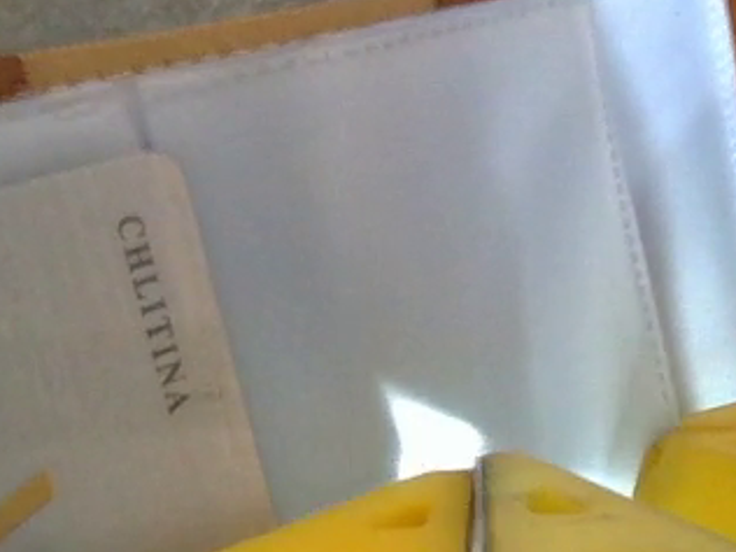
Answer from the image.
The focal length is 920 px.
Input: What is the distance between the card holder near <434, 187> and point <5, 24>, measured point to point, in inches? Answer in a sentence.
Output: Point <5, 24> lies at a distance from the card holder near <434, 187> of about 1.7 in.
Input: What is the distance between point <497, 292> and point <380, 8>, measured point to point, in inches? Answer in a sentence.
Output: Point <380, 8> lies at a distance from point <497, 292> of about 1.3 in.
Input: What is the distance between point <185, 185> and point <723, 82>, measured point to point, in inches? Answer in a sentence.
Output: Point <723, 82> lies at a distance from point <185, 185> of about 2.8 in.
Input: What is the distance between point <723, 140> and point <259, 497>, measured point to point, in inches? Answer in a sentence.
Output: Point <259, 497> lies at a distance from point <723, 140> of about 2.8 in.
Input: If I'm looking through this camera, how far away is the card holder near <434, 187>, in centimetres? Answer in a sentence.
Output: The card holder near <434, 187> is at a depth of 9.4 cm.
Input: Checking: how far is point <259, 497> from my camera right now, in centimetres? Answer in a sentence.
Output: The range from the camera to point <259, 497> is 8.9 cm.
